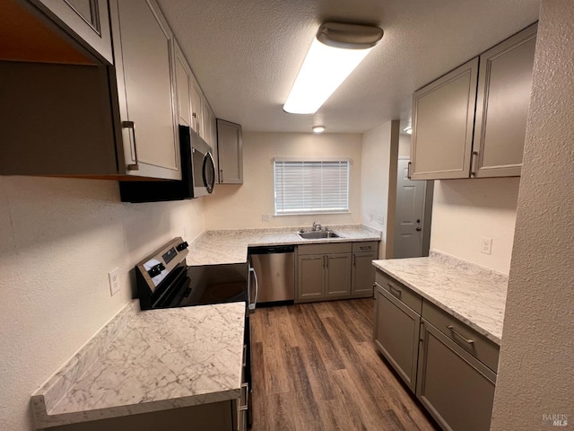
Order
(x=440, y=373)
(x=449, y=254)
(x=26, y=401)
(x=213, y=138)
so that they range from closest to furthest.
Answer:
1. (x=26, y=401)
2. (x=440, y=373)
3. (x=449, y=254)
4. (x=213, y=138)

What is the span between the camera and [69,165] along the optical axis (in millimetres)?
651

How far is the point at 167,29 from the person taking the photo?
1.12 meters

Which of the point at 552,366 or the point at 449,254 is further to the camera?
the point at 449,254

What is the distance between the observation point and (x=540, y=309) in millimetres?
606

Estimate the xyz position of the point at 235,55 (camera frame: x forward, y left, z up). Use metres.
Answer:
(1.42, 0.31, 0.95)

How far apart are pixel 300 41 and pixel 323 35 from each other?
0.19 meters

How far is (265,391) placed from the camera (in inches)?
71.6

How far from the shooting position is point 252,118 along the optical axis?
9.06ft

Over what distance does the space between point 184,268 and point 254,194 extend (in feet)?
5.74

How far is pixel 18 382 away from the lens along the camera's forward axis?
67 cm

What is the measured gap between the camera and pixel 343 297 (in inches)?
126

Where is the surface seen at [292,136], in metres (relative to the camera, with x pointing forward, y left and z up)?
(3.46, -0.08, 1.15)

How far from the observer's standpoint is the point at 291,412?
1.65 metres

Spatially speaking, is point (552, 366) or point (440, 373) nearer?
point (552, 366)

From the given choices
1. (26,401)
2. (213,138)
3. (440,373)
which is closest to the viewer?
(26,401)

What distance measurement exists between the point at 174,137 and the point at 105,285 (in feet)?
2.43

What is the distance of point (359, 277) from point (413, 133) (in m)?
1.95

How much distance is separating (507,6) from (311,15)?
85 cm

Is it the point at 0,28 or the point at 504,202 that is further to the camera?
the point at 504,202

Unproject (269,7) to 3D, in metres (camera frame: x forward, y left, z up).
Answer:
(1.05, 0.08, 0.91)

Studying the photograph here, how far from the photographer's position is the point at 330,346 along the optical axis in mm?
2316

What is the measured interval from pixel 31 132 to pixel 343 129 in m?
3.22
